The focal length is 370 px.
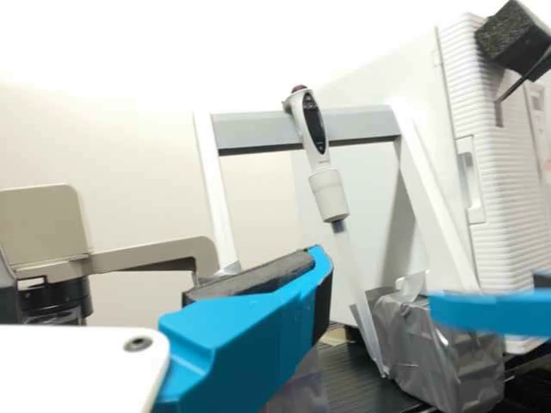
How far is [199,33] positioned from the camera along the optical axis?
4.131 feet

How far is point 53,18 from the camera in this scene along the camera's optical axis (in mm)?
1138

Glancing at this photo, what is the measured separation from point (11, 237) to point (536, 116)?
64.6 centimetres

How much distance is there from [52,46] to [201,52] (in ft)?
1.430

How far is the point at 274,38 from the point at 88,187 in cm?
79.2

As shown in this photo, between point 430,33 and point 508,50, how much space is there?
4.00 inches

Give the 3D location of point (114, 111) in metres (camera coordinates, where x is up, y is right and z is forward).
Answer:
(0.292, -0.493, 1.157)

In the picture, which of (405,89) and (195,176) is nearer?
(405,89)

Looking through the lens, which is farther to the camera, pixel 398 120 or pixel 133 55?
pixel 133 55

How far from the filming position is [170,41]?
4.037 feet

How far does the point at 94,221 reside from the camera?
43.14 inches

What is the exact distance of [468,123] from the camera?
18.63 inches

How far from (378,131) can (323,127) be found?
0.099m

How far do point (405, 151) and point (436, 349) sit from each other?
9.80 inches

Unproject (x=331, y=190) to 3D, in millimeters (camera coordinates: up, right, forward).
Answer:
(18, 62, 412)

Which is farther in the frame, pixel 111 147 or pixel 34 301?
pixel 111 147

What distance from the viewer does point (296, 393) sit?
0.379m

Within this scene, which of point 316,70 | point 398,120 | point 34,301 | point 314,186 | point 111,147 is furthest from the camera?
point 316,70

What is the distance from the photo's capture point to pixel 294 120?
466 millimetres

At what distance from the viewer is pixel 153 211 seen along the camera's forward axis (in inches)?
45.39

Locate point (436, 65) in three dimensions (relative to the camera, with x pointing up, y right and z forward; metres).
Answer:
(0.182, 0.207, 0.489)

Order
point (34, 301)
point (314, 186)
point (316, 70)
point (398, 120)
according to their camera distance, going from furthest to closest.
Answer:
point (316, 70) > point (398, 120) > point (314, 186) > point (34, 301)

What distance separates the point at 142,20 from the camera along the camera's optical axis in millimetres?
1212
